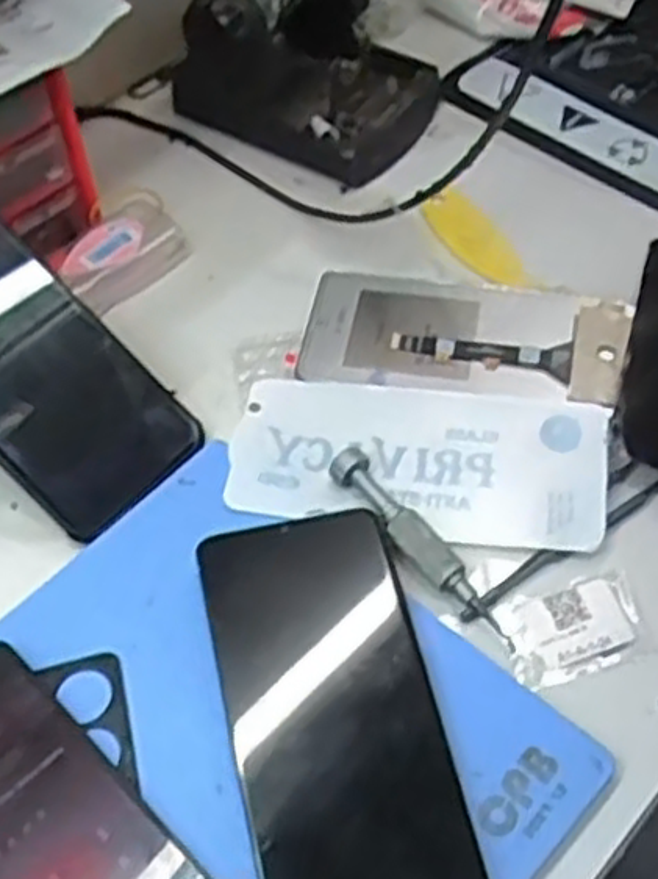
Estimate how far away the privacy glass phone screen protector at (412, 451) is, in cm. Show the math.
Edge pixels: (227, 449), (606, 480)
Physical size across the line of sight ~ 16.9 cm
Size in the image = sqrt((606 - 227)**2 + (480 - 449)**2) = 380 px
Focal length ~ 1030 px
Depth = focal length * physical size / size in the image = 1030 * 16.9 / 380 = 45.8 cm
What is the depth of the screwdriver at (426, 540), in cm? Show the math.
Edge pixels: (337, 454), (513, 647)
Physical size across the line of sight ~ 10.9 cm
Size in the image = sqrt((513 - 337)**2 + (647 - 454)**2) = 261 px
Depth = focal length * physical size / size in the image = 1030 * 10.9 / 261 = 43.0 cm
